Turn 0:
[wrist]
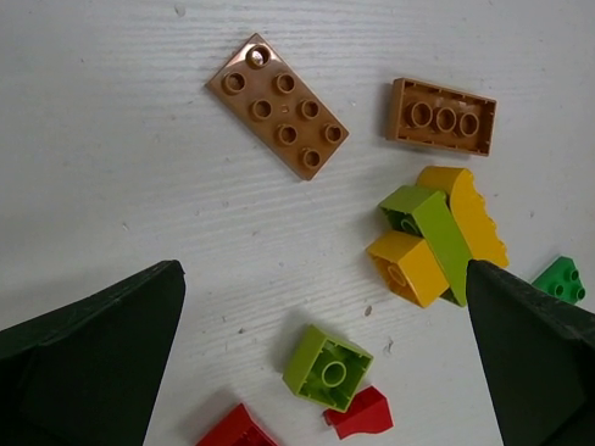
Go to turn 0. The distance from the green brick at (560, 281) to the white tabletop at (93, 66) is 11.6 inches.
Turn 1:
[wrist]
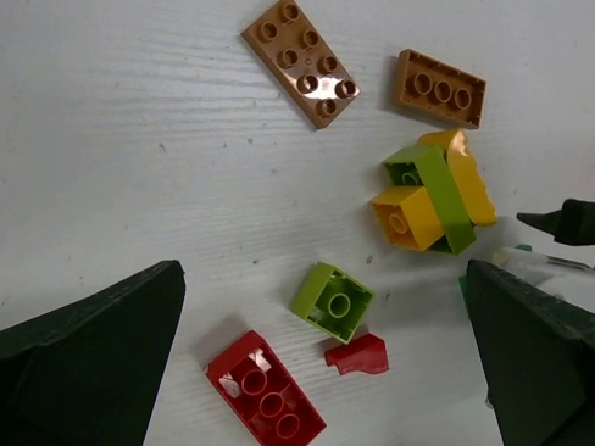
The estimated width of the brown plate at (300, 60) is 1.3 inches.
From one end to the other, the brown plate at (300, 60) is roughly 2.4 inches.
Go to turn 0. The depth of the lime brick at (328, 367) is 9.1 inches.
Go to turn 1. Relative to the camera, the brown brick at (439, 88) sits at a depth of 11.6 inches.
